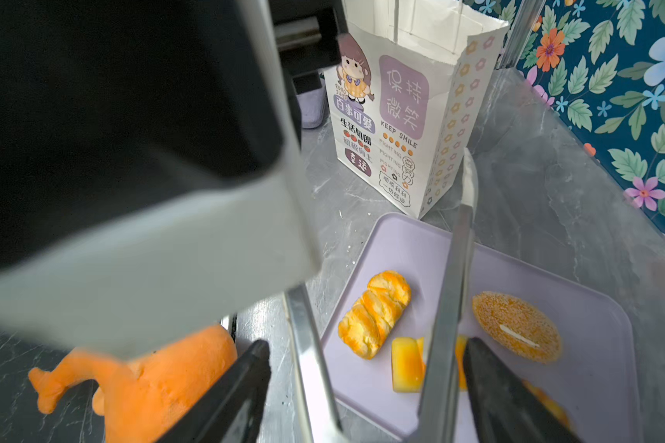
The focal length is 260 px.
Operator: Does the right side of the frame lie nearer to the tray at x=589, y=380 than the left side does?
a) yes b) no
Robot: a
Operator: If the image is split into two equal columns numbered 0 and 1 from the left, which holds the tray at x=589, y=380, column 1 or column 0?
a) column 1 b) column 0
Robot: a
